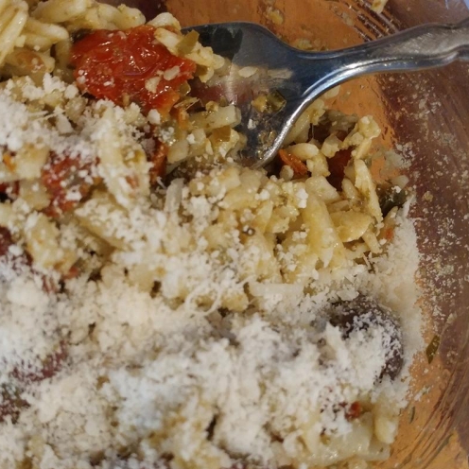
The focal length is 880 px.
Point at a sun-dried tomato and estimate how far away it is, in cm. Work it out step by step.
Position in the image: (130, 68)
Opposite edges: (72, 53), (192, 78)
Apparent size = sqrt((192 - 72)^2 + (78 - 53)^2) = 123 px
Physical size ≈ 1.7 cm
Distance = focal length * physical size / apparent size = 880 * 1.7 / 123 = 12.2 cm
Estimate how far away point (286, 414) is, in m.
0.116
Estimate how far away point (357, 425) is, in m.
0.123
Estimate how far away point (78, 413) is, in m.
0.117
